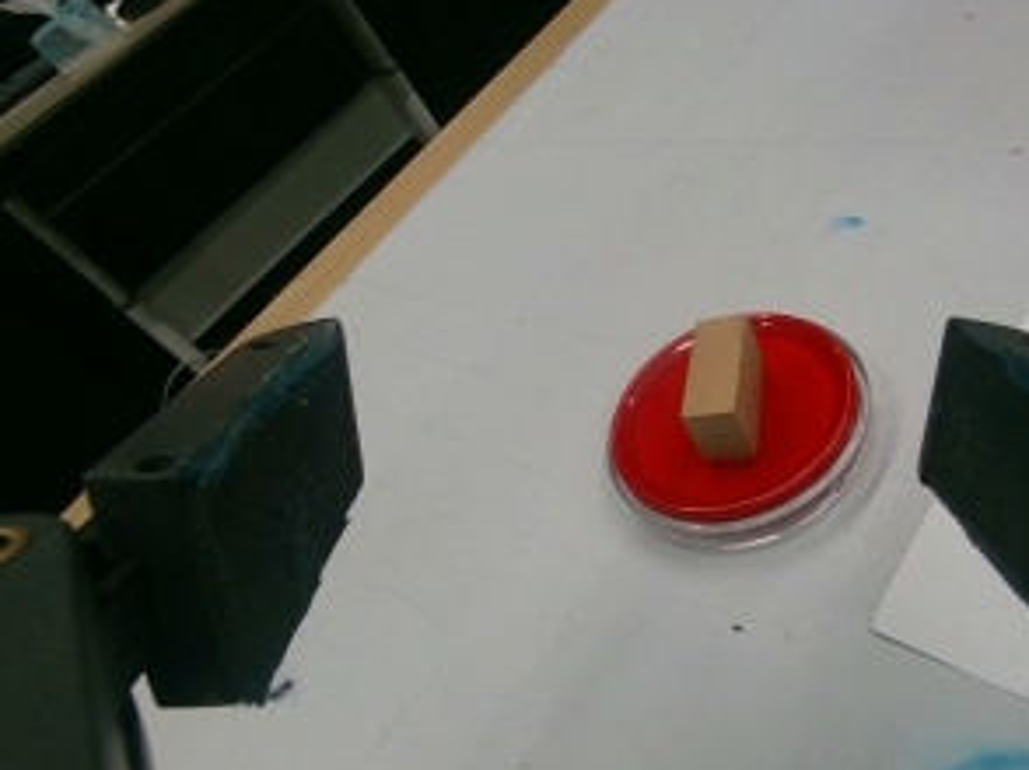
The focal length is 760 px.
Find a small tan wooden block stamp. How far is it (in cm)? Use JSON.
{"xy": [719, 393], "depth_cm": 20.0}
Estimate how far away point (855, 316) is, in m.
0.246
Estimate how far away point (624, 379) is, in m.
0.274
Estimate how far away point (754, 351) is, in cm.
21.6
